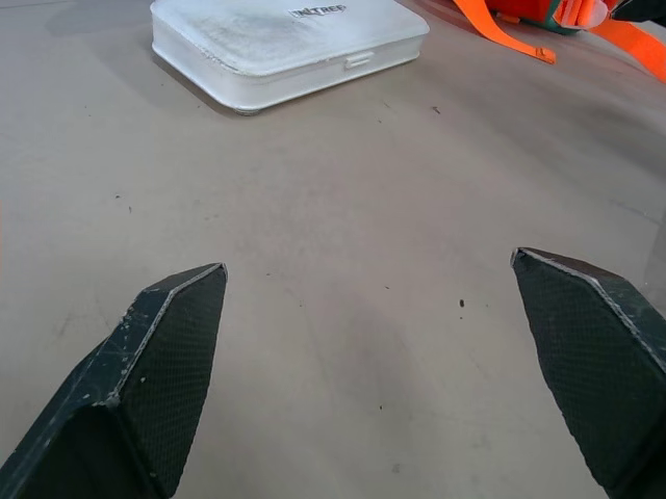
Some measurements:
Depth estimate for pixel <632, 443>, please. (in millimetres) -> Roughly 60 millimetres from the viewpoint.
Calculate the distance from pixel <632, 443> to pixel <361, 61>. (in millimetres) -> Straight line: 257 millimetres.
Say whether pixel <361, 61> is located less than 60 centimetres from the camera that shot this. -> Yes.
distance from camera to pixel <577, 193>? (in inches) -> Somewhere near 9 inches.
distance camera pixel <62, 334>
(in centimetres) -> 12 centimetres from the camera.
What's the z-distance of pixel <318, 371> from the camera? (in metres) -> 0.13 metres, roughly.
